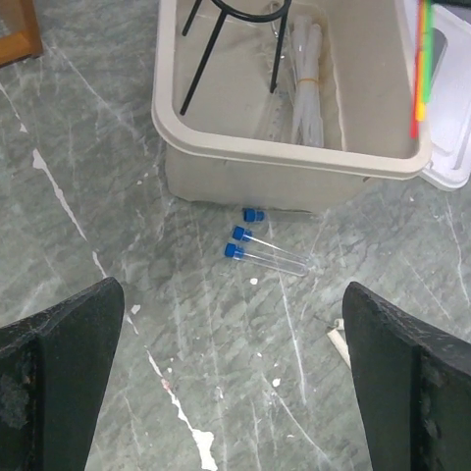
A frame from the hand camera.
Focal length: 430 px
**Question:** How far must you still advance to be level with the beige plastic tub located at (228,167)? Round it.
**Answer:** Still 6 inches.

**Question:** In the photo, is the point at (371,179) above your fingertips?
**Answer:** Yes.

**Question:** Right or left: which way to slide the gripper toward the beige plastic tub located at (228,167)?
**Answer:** Left.

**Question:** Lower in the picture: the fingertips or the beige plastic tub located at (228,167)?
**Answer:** The fingertips are lower in the picture.

